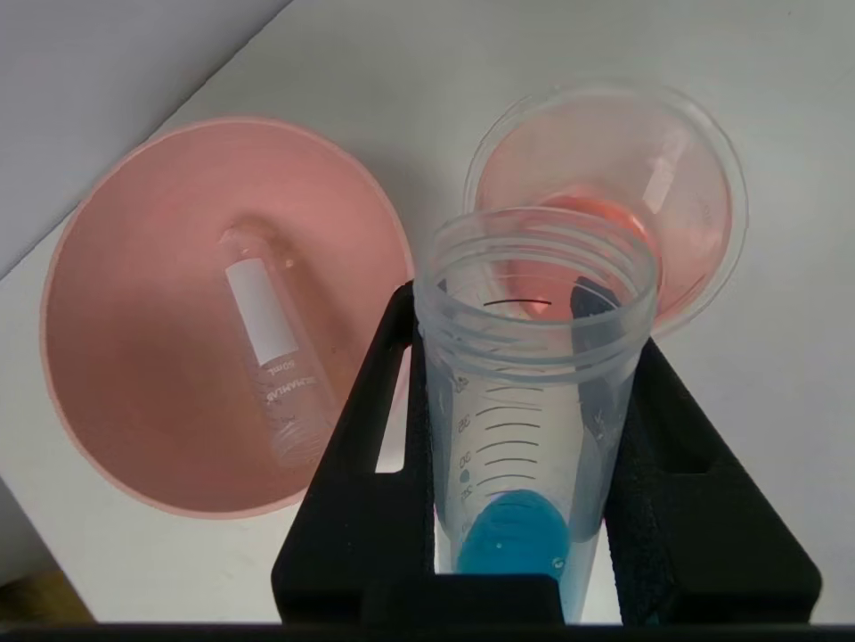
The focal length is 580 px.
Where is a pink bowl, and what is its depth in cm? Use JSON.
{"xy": [147, 349], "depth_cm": 25.4}
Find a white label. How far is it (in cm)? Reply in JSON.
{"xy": [258, 304], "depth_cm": 23.7}
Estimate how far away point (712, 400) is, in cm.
25.9
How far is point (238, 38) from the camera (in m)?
0.304
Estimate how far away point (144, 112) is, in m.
0.297
